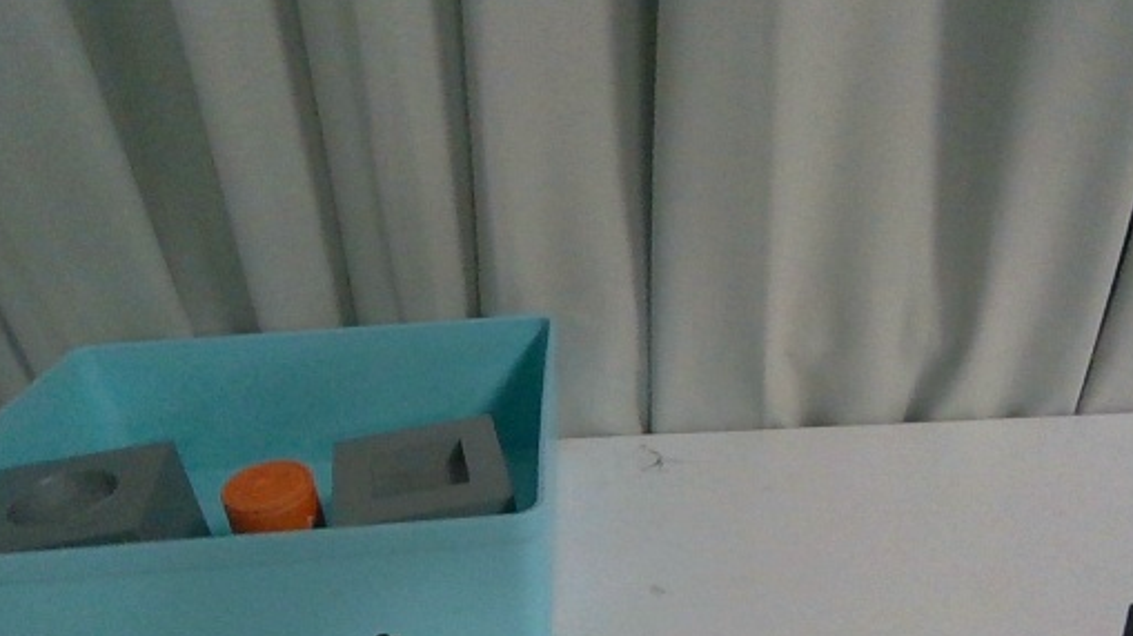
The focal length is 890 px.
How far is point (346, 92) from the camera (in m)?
0.510
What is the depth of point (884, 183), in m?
0.565
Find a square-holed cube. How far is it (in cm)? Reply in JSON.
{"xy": [446, 468], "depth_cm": 48.4}
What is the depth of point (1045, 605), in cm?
49.4
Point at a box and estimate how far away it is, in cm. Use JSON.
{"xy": [154, 621], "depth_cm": 41.4}
